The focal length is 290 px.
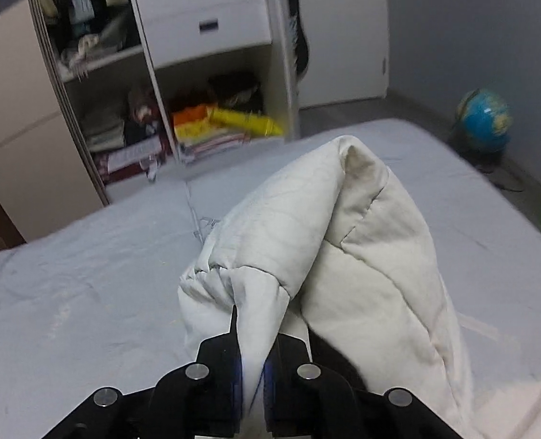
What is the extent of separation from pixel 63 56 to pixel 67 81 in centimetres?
12.5

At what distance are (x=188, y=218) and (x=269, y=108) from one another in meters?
1.022

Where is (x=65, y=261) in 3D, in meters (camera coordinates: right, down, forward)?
(-0.420, 0.079, 0.490)

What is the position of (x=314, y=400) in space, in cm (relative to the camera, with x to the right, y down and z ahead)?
(1.2, 4.5, 6.3)

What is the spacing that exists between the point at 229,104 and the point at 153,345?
129.1 centimetres

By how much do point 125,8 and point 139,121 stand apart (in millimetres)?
577

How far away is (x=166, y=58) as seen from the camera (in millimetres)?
969

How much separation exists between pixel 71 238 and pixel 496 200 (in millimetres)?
937

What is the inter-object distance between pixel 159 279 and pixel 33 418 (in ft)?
1.073

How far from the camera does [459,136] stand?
1165mm

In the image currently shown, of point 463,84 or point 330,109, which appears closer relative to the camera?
point 463,84

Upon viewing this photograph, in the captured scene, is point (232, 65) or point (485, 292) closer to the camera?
point (485, 292)

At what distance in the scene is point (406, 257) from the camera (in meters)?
0.148

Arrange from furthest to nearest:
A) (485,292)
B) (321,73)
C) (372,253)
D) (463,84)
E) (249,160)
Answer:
1. (321,73)
2. (463,84)
3. (249,160)
4. (485,292)
5. (372,253)

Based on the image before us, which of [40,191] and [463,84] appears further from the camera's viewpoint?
[463,84]

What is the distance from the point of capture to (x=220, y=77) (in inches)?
58.71

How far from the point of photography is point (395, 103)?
1.911 metres

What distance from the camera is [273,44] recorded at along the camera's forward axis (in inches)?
42.09

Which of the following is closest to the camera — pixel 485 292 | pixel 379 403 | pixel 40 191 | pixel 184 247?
pixel 379 403

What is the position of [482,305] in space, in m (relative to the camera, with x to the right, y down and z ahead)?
(0.318, 0.119, 0.338)

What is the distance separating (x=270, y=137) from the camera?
1.312m

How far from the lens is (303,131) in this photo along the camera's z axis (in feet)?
5.186

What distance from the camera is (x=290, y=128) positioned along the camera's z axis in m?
1.241
